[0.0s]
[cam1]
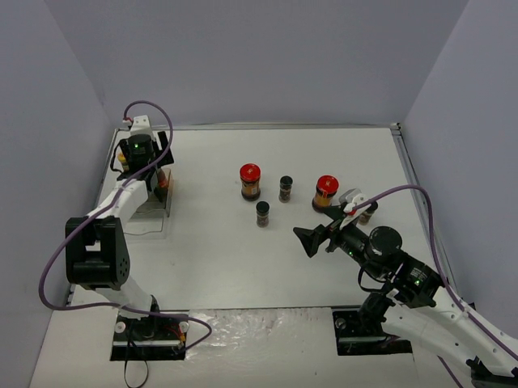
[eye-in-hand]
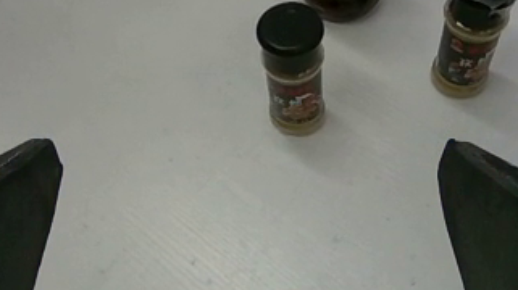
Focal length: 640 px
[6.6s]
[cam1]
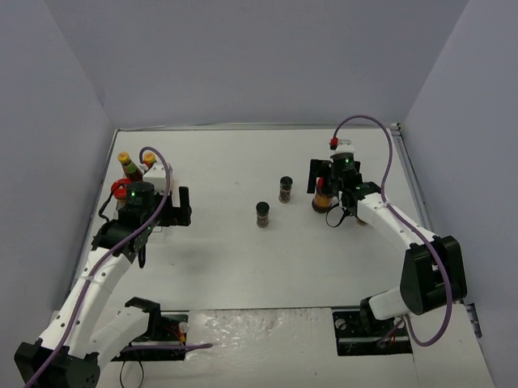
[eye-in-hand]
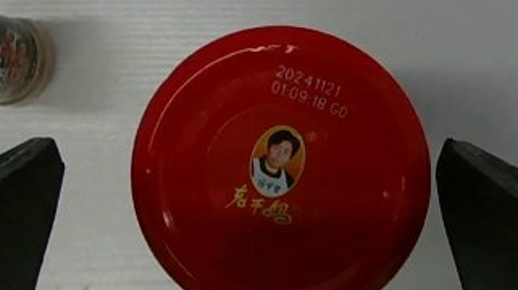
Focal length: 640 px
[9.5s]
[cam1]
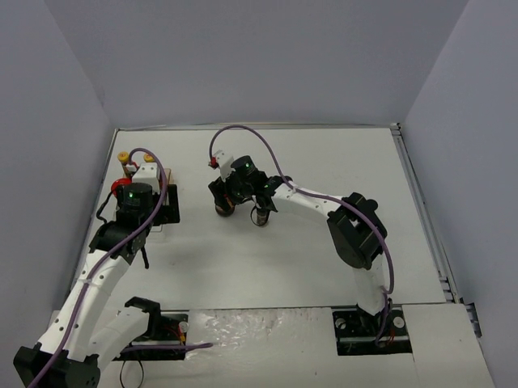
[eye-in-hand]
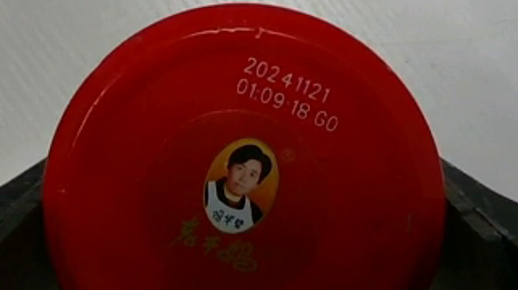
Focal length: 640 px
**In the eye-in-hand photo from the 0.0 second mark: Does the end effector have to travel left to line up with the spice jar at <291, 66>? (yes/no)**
No.

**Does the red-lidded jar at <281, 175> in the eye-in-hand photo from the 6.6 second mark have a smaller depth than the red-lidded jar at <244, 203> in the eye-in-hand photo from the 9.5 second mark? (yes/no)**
No.

